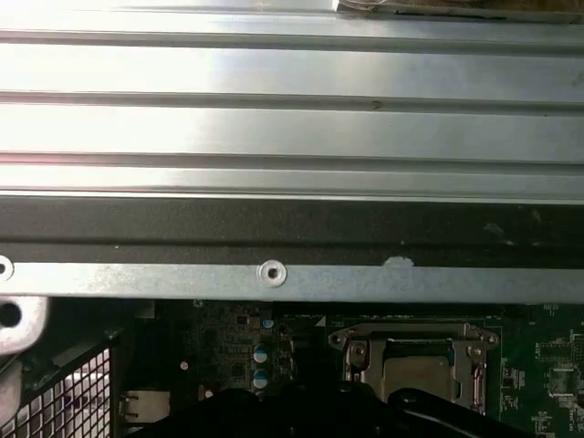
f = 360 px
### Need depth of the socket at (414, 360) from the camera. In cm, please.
Somewhere near 20.8 cm.

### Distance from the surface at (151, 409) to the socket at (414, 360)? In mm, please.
It's about 146 mm.

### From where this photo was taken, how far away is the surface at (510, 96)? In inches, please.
Somewhere near 9.4 in.

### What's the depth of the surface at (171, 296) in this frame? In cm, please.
About 6.6 cm.

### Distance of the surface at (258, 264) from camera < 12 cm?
Yes.

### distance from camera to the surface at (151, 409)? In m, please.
The surface at (151, 409) sits about 0.185 m away.

